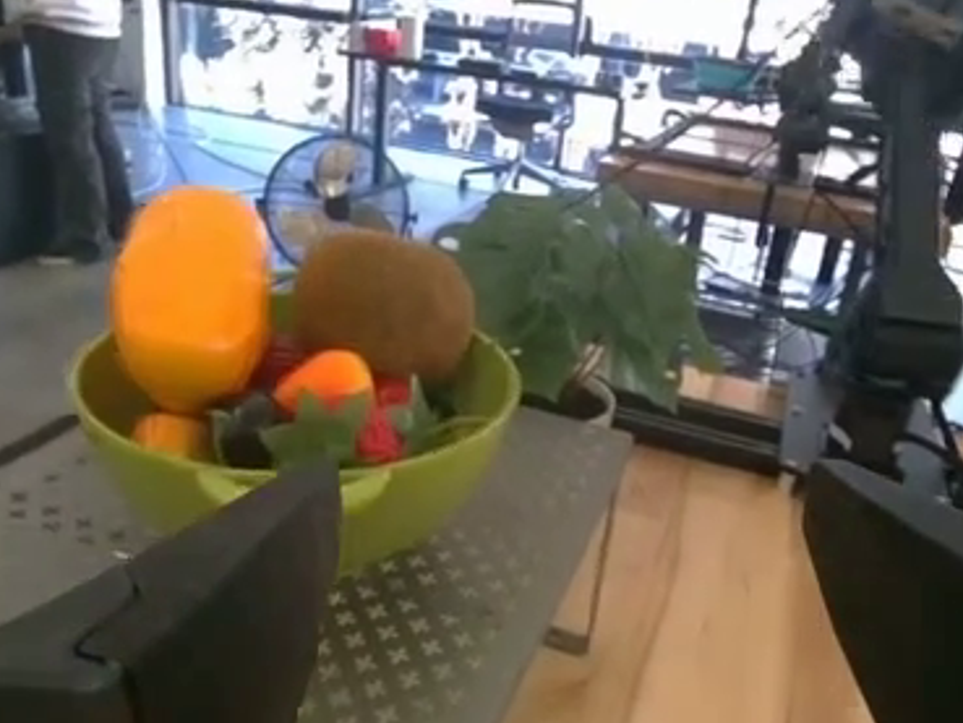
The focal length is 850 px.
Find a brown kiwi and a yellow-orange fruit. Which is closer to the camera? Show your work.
Brown kiwi: pixel (382, 301), depth ≈ 30.7 cm
Yellow-orange fruit: pixel (194, 298), depth ≈ 26.8 cm
Compare the depths: 26.8 < 30.7
Closer to the camera: yellow-orange fruit
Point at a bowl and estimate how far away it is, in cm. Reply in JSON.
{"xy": [298, 437], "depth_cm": 24.3}
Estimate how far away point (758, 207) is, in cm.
178.9
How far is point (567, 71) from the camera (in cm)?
412.4
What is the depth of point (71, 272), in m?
3.266
